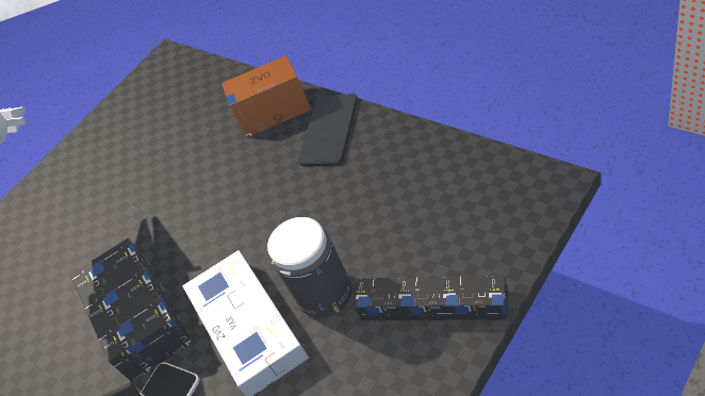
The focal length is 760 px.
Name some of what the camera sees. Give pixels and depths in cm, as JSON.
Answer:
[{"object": "box", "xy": [130, 310], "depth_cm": 102.8}, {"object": "jar", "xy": [310, 267], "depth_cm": 93.0}]

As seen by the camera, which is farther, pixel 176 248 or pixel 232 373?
pixel 176 248

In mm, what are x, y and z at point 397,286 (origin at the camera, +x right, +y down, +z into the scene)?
(58, 114, 972)

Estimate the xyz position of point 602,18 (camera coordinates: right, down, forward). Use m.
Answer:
(0.754, -0.543, 2.289)

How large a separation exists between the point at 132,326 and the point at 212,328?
104mm

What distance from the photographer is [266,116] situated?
4.126ft

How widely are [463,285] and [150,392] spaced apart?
1.417 ft

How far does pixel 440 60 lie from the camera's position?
2.359 m

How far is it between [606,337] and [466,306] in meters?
0.859

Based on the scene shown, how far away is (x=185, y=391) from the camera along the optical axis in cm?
99.3

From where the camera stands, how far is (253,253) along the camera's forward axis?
1.118m

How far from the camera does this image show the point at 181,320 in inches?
42.37

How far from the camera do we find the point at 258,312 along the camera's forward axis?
3.295ft

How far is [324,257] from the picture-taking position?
93.6cm

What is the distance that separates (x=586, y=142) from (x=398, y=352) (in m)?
1.247

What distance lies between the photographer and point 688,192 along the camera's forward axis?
72.16 inches
